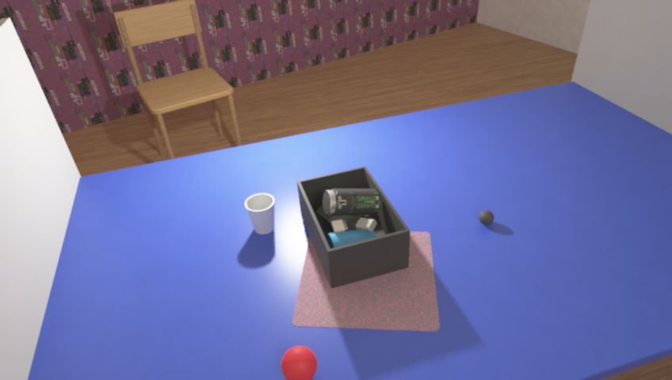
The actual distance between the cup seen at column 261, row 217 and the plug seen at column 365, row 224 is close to 1 foot.
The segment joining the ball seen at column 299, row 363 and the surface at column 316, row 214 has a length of 2 feet.
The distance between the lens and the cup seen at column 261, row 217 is 4 feet.
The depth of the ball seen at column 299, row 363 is 3 feet.
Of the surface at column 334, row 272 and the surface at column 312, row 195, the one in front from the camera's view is the surface at column 334, row 272.
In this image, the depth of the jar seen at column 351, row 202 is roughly 4 feet.
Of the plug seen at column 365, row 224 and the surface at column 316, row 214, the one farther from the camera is the surface at column 316, row 214.
